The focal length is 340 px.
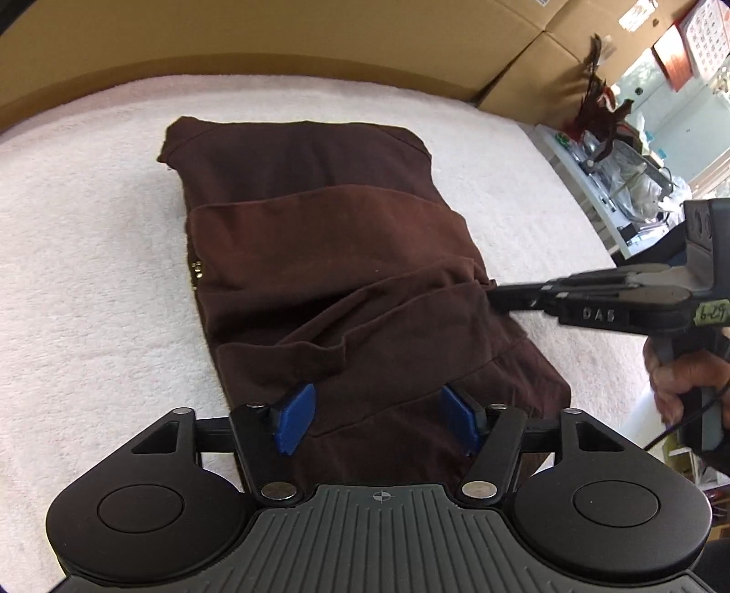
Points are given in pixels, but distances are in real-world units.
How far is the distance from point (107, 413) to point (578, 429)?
197mm

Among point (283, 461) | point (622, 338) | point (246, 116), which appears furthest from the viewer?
point (622, 338)

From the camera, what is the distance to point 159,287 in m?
0.162

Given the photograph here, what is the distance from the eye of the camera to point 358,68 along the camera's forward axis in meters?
0.307

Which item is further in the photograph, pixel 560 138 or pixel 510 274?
pixel 560 138

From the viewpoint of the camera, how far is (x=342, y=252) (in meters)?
0.168

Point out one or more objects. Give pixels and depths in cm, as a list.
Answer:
- desk [91,274]: 14.4 cm
- garment [320,256]: 16.4 cm

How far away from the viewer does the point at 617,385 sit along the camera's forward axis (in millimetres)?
293

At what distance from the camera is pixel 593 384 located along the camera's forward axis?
27.5 centimetres

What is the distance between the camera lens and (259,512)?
2.14 inches

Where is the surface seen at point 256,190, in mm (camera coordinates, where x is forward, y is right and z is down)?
(162, -64, -62)

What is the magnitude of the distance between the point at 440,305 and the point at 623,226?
53.2 centimetres

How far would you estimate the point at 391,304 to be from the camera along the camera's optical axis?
0.169m

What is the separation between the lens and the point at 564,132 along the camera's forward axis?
20.48 inches

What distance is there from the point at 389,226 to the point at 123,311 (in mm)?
156

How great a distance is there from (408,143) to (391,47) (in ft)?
0.503

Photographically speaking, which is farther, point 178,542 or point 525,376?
point 525,376

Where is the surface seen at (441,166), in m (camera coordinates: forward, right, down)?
(0.311, 0.062, -0.139)
